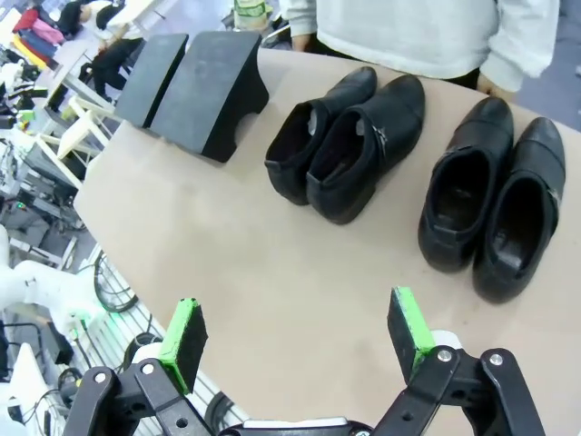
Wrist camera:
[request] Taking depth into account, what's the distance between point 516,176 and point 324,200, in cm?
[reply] 23.2 cm
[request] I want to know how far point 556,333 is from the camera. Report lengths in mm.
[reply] 271 mm
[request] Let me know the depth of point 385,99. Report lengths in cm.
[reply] 43.0 cm
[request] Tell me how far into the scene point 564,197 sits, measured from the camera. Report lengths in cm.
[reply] 32.2 cm
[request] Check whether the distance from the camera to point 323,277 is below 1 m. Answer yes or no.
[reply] yes
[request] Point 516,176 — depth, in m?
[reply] 0.273 m
